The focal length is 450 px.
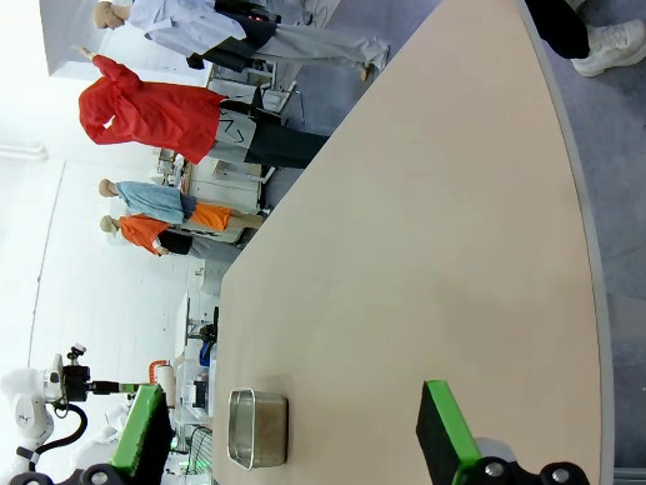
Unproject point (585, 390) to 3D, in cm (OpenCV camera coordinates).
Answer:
(14.8, 8.0, 21.4)

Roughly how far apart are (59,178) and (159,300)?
1914mm

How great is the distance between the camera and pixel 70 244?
15.000 ft

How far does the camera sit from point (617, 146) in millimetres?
1050

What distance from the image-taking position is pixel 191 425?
2.689 metres

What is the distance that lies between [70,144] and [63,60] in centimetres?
124.7

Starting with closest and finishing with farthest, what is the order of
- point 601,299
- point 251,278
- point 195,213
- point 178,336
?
point 601,299, point 251,278, point 195,213, point 178,336

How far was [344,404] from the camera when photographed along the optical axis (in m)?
0.484

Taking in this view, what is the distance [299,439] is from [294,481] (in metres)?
0.067

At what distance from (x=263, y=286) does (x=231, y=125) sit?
6.044 ft

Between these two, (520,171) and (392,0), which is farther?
(392,0)

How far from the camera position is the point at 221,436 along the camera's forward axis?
3.495 feet

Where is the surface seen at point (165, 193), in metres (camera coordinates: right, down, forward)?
(-1.471, -0.477, 4.068)

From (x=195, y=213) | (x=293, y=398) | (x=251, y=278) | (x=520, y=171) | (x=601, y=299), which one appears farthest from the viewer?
(x=195, y=213)

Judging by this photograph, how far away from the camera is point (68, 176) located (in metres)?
4.741

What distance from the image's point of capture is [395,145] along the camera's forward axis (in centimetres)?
46.8

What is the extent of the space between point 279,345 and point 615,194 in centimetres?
97.0

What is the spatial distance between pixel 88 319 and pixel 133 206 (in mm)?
1480

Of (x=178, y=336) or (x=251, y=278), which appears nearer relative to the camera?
(x=251, y=278)

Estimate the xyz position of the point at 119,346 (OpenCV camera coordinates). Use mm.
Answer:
(-2236, 1127, 4539)

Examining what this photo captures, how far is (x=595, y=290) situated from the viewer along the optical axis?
224 mm

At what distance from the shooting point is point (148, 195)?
3955 millimetres

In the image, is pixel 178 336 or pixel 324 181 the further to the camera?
pixel 178 336
